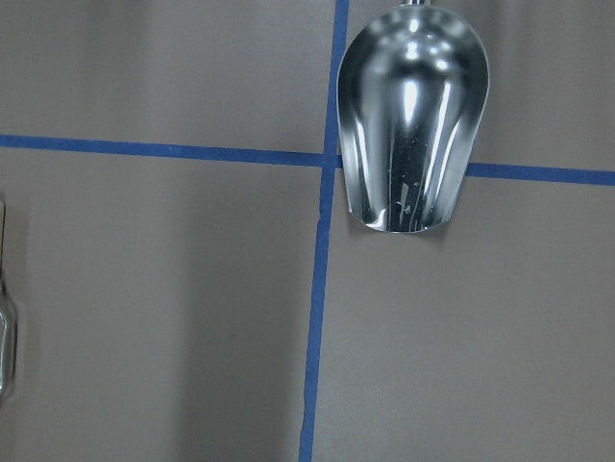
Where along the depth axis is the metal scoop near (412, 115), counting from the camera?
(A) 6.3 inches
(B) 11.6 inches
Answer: (B) 11.6 inches
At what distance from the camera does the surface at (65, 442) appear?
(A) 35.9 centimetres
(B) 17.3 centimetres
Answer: (A) 35.9 centimetres
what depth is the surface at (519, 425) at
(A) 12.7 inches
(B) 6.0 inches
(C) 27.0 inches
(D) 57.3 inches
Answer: (A) 12.7 inches
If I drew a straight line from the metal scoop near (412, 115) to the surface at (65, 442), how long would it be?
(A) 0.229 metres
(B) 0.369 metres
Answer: (B) 0.369 metres
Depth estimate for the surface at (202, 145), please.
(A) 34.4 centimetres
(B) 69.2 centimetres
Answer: (A) 34.4 centimetres
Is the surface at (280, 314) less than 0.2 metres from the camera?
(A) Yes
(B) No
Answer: (B) No
